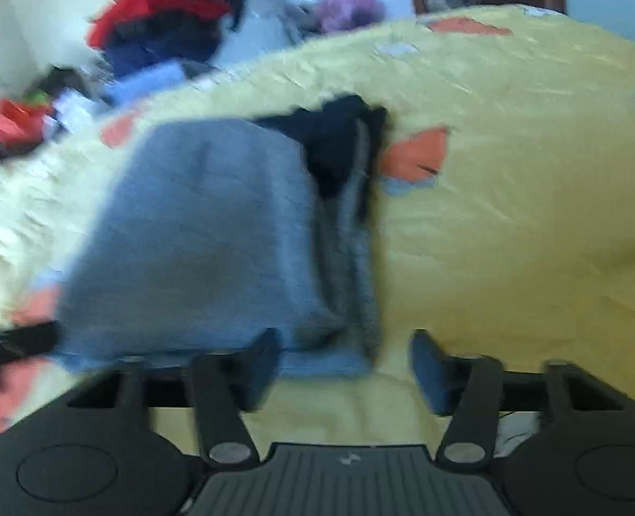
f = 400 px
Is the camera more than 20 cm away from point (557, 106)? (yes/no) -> Yes.
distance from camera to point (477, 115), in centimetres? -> 31.6 cm.
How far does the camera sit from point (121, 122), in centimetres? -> 60.7 cm.
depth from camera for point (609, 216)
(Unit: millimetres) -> 194 mm.
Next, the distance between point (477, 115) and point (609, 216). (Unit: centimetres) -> 16.3 cm.
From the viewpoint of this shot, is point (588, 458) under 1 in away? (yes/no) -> No.
